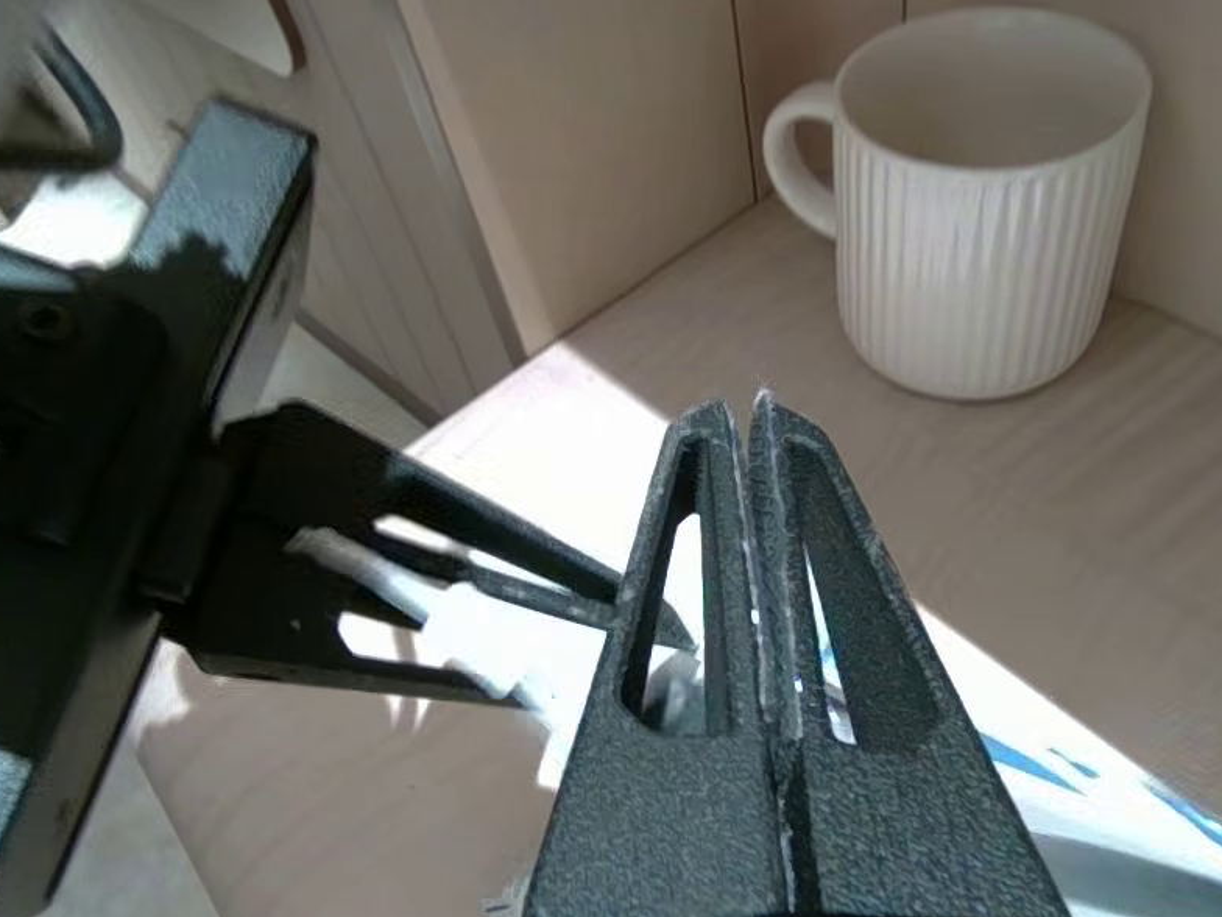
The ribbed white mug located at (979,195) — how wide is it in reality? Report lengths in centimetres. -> 10.0
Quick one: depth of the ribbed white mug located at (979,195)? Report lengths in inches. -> 10.8
